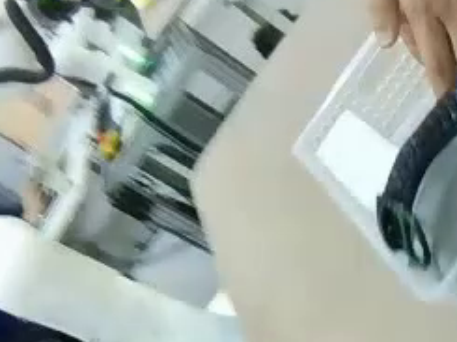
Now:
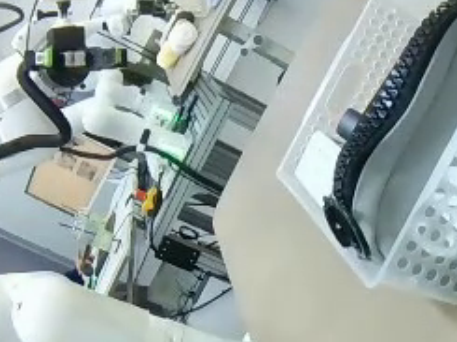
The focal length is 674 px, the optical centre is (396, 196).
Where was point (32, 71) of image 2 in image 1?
[20, 0]
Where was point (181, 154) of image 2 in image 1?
[148, 100]
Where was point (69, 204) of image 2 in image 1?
[23, 138]
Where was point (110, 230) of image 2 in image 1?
[63, 170]
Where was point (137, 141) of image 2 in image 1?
[99, 80]
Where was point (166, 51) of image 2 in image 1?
out of view
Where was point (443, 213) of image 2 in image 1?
out of view
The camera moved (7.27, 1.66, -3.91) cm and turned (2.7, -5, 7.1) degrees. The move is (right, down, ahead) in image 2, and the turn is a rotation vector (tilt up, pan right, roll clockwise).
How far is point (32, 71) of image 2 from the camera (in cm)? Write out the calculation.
In image 1: (20, 0)
Lens distortion: too large to triangulate
Depth ≈ 86.7 cm
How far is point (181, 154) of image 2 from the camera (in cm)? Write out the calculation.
In image 1: (148, 100)
Lens distortion: too large to triangulate
Depth ≈ 215.3 cm
